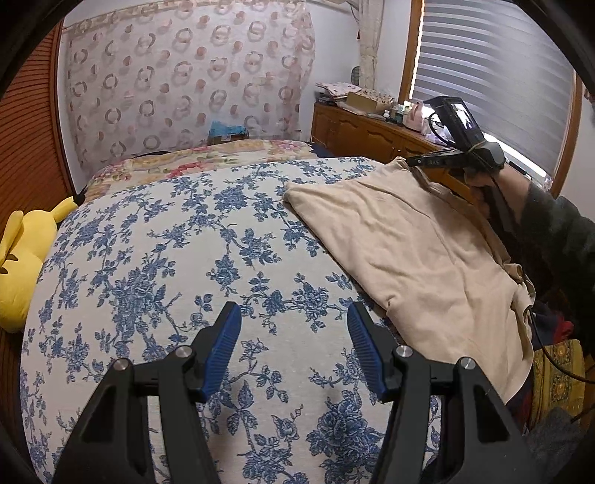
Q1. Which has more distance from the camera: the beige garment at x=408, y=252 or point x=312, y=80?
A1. Point x=312, y=80

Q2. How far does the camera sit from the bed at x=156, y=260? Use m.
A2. Around 0.212 m

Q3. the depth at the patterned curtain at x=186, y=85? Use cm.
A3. Around 138.2 cm

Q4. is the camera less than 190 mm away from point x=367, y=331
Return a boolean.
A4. True

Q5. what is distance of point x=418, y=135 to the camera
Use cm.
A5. Around 127.4 cm

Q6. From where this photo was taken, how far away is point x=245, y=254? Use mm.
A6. Around 234 mm

